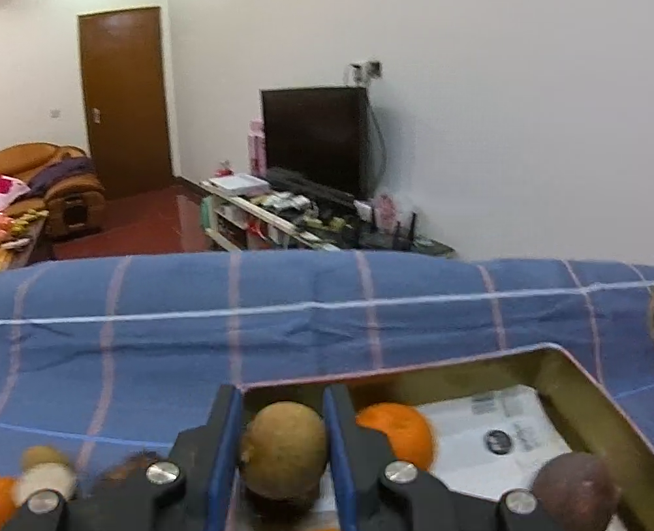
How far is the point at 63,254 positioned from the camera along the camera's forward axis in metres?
2.49

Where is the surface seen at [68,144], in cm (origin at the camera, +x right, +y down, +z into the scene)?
(-258.6, -130.5, 332.5)

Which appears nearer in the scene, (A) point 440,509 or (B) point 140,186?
(A) point 440,509

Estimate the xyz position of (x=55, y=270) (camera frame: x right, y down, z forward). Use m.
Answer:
(-0.223, 0.000, 0.276)

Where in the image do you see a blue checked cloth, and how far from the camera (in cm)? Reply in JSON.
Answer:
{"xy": [163, 334], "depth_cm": 24.7}

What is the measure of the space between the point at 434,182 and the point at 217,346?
1.31 metres

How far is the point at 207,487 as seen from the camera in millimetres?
72

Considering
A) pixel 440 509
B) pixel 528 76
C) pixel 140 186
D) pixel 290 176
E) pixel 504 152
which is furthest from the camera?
pixel 140 186

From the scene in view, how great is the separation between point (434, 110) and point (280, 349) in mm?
1308

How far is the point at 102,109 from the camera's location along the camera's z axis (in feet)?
11.33

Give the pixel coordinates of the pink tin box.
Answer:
(639, 465)

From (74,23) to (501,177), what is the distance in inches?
165.06

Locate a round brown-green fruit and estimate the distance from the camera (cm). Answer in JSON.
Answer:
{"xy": [285, 450], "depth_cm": 9.6}

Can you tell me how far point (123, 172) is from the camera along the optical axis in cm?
380.8

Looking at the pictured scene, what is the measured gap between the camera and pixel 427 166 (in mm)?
1418

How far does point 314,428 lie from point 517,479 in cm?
15.5

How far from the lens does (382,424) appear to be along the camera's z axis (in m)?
0.18

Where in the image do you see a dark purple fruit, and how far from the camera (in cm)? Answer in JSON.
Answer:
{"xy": [576, 488], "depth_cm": 12.5}

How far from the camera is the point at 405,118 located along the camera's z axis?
144.7cm

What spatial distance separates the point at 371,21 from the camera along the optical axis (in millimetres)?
1427

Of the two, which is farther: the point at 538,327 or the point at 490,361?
the point at 538,327

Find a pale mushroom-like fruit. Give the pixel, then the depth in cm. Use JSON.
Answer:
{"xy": [46, 471], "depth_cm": 14.2}
